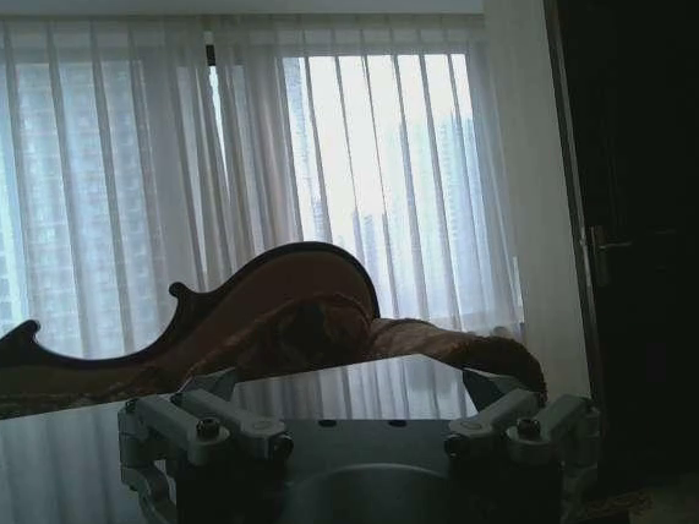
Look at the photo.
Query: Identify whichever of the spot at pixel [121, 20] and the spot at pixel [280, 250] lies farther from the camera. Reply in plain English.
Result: The spot at pixel [121, 20].
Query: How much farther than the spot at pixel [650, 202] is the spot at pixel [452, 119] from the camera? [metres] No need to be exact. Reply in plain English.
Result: Roughly 1.0 m farther from the camera.
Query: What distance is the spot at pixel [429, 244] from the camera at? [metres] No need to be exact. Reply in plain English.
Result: Its depth is about 2.8 m.
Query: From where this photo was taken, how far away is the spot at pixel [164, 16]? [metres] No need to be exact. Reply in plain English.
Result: The depth is 2.4 m.
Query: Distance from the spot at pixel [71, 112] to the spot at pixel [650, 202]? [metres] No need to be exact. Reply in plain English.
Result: 2.6 m
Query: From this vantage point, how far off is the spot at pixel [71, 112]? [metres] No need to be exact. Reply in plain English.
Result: Estimated at 2.3 m.
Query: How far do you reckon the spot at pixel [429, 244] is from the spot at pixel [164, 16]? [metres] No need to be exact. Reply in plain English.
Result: Somewhere around 1.9 m.
